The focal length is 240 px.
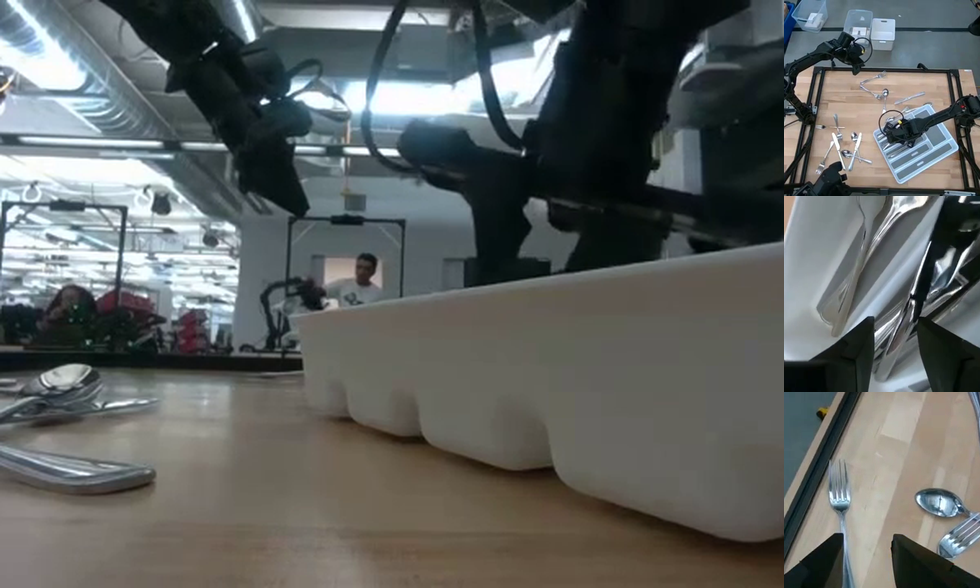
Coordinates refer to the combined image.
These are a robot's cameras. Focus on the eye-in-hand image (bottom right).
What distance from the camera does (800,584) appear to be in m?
0.06

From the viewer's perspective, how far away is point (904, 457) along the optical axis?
1.204 ft

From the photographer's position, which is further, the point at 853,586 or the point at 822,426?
the point at 822,426

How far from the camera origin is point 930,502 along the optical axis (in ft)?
1.12

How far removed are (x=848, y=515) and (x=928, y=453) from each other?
0.503ft

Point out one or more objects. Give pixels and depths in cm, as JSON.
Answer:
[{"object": "fork", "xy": [841, 523], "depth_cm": 31.0}]

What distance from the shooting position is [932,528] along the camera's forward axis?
0.33 m

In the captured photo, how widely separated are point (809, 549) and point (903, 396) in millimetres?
286

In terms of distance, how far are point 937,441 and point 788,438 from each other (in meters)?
1.11

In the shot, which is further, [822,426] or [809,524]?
[822,426]

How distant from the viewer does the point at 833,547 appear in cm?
8.5

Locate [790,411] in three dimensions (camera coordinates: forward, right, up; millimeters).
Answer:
(1361, -532, 456)

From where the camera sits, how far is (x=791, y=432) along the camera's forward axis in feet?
4.30

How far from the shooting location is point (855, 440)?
366 mm

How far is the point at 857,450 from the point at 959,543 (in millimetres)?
188

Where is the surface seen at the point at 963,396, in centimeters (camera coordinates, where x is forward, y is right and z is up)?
(43.1, 12.9, 15.1)

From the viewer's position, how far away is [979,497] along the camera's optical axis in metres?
0.36

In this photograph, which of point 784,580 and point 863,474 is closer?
point 784,580
